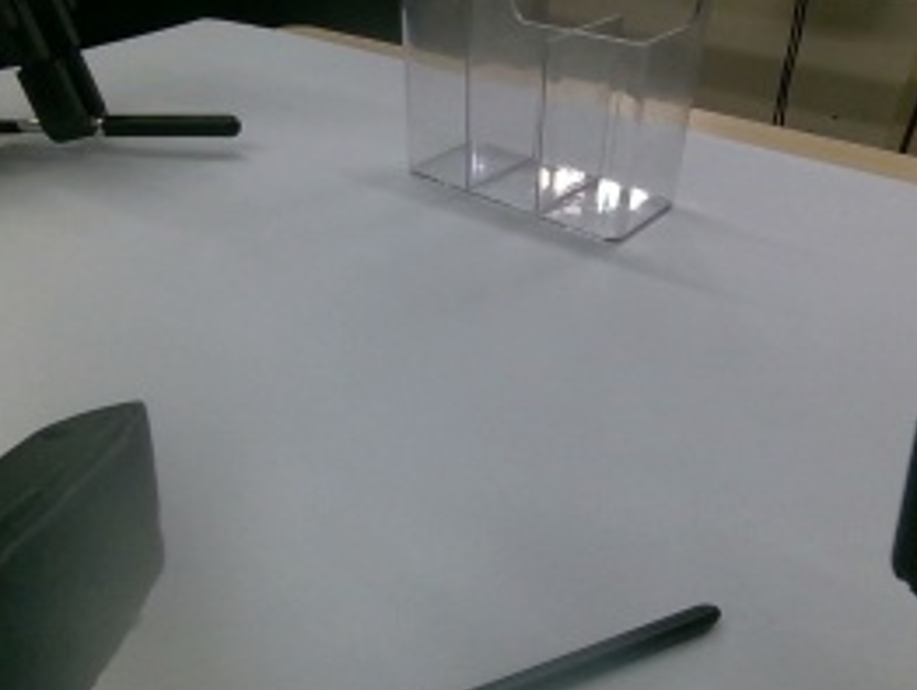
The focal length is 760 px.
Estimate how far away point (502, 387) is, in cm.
25.7
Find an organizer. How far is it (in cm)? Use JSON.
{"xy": [558, 43], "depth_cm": 30.2}
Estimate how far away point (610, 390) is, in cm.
25.5
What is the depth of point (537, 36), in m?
0.307
